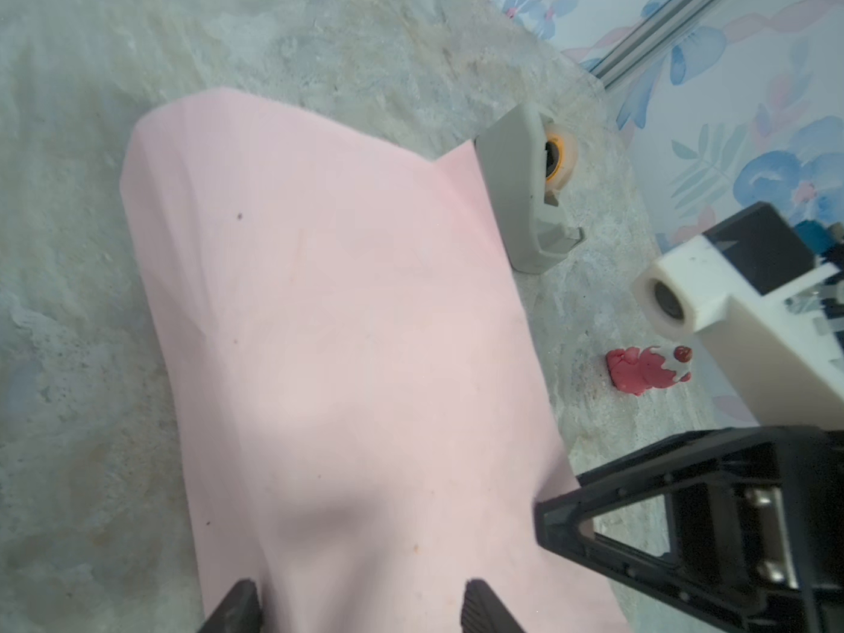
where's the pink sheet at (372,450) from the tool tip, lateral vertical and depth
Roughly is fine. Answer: Right: 0 cm, up: 1 cm, forward: 3 cm.
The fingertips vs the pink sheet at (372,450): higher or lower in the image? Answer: Lower.
